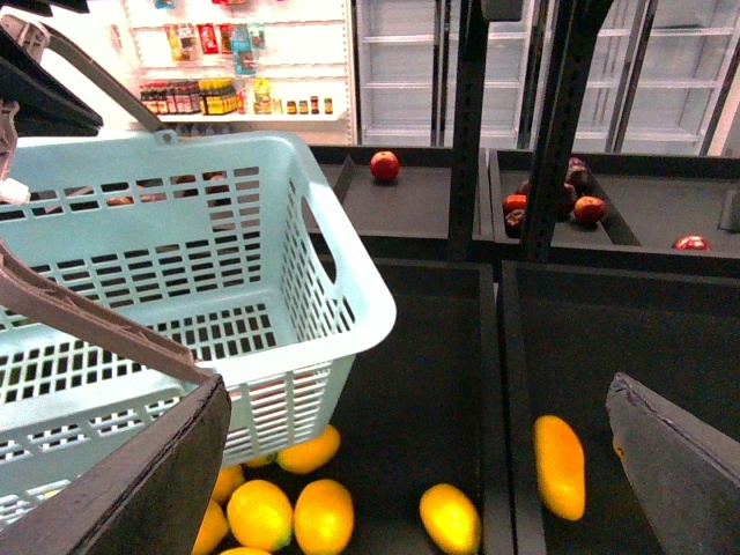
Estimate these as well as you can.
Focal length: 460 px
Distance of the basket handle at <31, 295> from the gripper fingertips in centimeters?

18.0 cm

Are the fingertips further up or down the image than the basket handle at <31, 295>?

down

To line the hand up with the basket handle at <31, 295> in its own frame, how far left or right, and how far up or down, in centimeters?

15.3 cm to the left; 3.2 cm down

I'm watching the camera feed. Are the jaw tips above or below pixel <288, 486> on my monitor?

above

